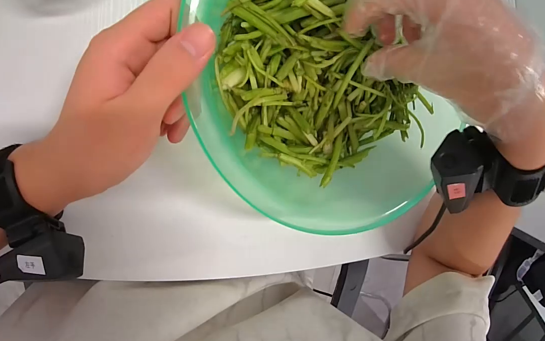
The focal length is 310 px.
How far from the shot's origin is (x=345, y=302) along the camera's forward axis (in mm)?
469

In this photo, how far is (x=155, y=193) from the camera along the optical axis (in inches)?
9.16

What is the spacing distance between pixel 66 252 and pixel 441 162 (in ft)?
0.783

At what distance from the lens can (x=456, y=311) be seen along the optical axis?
0.225 metres

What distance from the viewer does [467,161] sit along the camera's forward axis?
0.167 meters

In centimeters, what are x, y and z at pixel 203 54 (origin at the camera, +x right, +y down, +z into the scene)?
(-3.1, -5.4, 13.4)

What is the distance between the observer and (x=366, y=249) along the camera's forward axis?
32.8 centimetres

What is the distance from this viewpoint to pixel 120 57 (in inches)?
5.16

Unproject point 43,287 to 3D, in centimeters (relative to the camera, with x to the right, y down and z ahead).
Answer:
(-21.6, 12.1, 22.5)

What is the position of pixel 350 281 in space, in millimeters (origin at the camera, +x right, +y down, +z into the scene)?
(128, 174, 458)

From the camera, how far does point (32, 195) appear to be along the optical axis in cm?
14.3

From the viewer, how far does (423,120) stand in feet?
0.814

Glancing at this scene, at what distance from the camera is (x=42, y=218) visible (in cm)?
15.9
